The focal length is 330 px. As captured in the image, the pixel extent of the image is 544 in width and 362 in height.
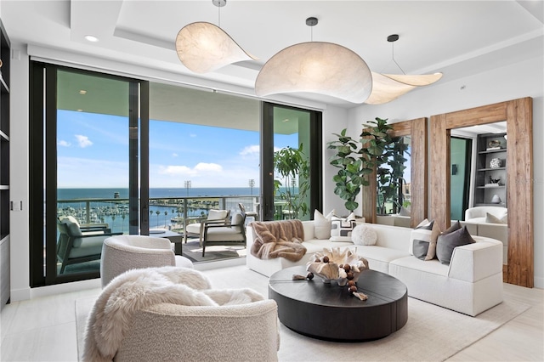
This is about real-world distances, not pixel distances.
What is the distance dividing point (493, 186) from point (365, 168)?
1854 mm

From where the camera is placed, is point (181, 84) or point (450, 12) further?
point (181, 84)

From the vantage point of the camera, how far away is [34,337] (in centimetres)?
266

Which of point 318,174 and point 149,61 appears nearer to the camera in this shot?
point 149,61

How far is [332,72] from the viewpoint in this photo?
270cm

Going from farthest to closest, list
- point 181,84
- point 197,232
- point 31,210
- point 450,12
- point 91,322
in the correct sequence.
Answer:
point 197,232
point 181,84
point 31,210
point 450,12
point 91,322

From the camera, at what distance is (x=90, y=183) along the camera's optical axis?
159 inches

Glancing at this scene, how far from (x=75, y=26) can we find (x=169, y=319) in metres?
3.04

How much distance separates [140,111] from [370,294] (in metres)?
3.53

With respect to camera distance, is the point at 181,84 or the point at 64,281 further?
the point at 181,84

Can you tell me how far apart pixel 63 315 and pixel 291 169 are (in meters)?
3.87

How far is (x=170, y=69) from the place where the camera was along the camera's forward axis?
4277 mm

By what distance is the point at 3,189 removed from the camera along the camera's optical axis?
3.39 m

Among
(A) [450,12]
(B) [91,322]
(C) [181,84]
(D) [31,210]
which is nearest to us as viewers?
(B) [91,322]

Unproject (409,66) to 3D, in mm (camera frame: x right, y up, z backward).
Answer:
(1881, 1566, -4504)

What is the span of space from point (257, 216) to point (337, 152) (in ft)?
6.26

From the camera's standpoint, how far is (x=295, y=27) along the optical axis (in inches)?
135

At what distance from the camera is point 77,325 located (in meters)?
2.89

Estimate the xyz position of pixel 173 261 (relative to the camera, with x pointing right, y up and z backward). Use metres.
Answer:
(-0.86, -0.70, -2.88)

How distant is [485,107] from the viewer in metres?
4.37

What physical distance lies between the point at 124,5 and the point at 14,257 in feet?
9.27

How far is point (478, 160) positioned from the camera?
178 inches

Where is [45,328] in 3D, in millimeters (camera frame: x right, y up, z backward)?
(-1949, -1269, -2828)
